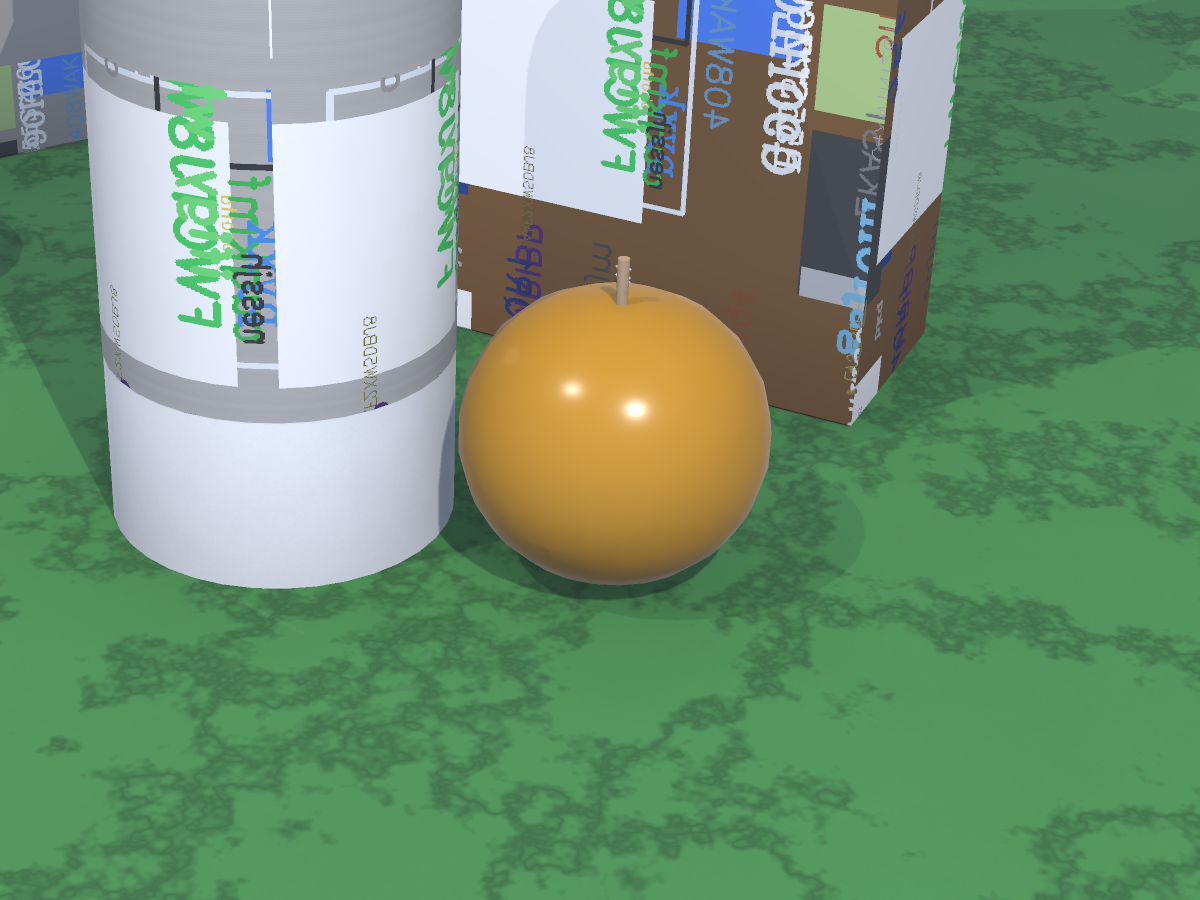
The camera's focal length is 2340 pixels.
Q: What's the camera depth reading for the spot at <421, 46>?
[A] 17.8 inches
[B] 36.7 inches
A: [A]
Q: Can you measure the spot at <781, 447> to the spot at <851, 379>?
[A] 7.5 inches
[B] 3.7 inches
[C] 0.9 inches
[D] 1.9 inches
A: [C]
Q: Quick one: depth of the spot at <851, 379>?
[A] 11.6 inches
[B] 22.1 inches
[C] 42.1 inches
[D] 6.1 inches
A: [B]
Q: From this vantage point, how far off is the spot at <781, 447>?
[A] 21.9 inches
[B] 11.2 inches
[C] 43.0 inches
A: [A]
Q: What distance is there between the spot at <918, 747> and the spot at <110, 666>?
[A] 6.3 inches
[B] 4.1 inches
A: [A]
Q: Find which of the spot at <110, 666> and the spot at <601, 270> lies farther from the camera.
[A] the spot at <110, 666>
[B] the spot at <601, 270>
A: [B]
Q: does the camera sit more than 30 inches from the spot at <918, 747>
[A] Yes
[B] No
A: [B]
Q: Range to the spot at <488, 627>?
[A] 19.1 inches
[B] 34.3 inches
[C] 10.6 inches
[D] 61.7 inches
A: [A]
